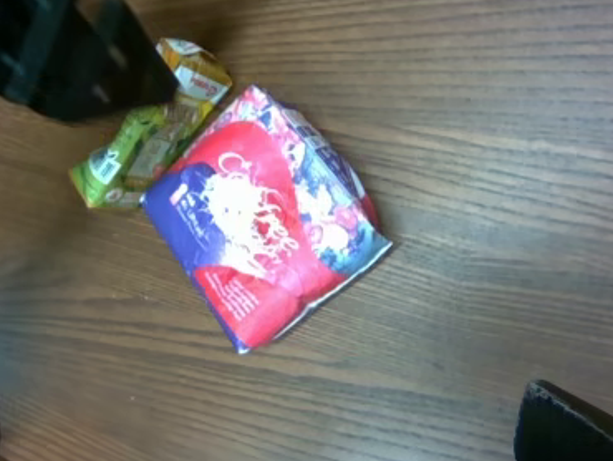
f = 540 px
(1) What side-to-side motion aligns the claw with the green packet @ x=123, y=166 (cm)?
Solution: Left 9.6 centimeters.
(2) Given the gripper's current pointing direction, how far ahead of the fingertips is the green packet @ x=123, y=166 (cm)?
Solution: Approx. 29.3 centimeters.
